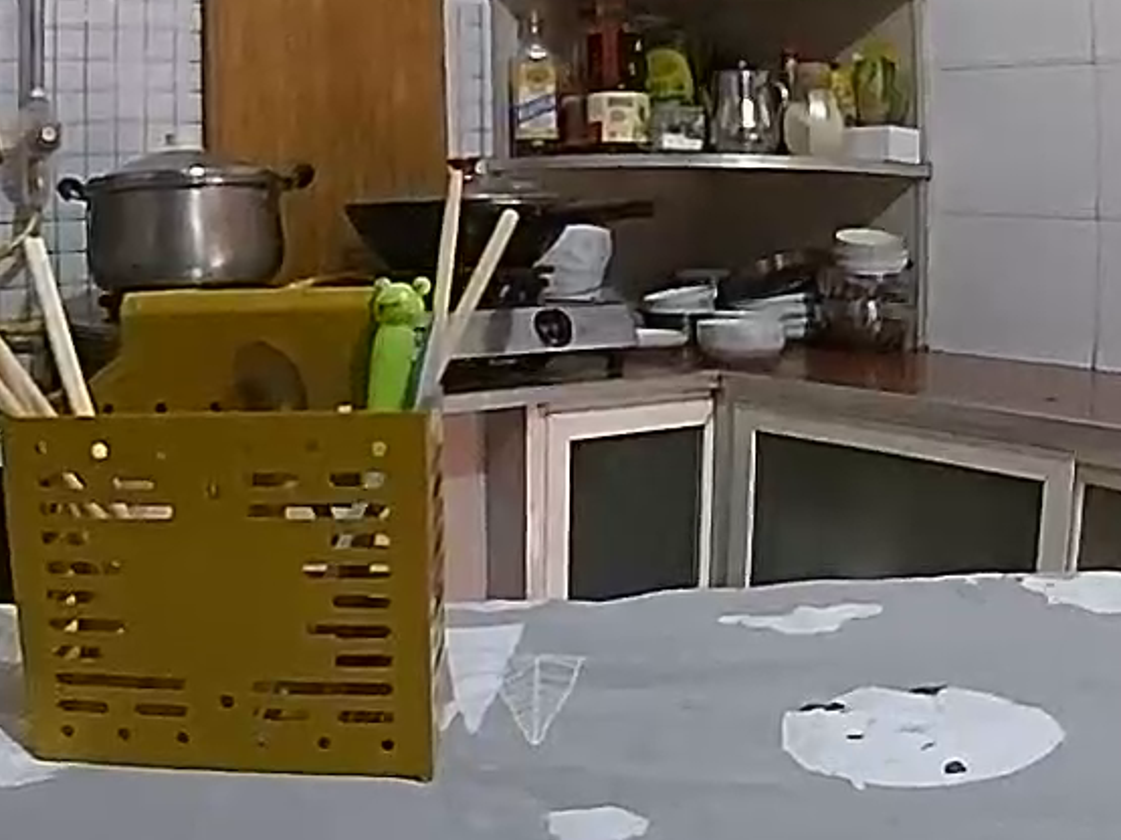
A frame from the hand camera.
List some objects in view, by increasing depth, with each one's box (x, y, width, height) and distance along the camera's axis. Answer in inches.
1. yellow utensil holder: [2, 412, 442, 367], 16.7 in
2. stainless steel pot: [59, 149, 254, 146], 55.7 in
3. glass jar: [782, 61, 66, 97], 74.4 in
4. glass jar: [812, 267, 99, 86], 78.0 in

